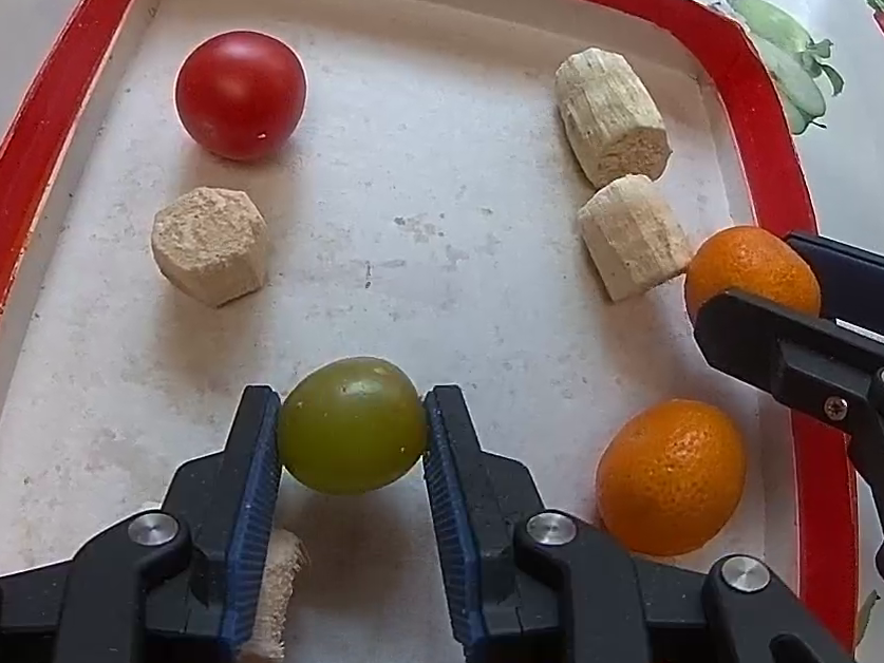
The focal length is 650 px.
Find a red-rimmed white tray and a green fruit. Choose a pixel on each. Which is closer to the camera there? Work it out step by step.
Red-rimmed white tray: pixel (420, 205), depth ≈ 16.8 cm
Green fruit: pixel (350, 429), depth ≈ 10.9 cm
Comparison: 10.9 < 16.8
Answer: green fruit
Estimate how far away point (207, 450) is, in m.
0.131
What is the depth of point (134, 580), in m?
0.068
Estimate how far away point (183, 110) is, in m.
0.150
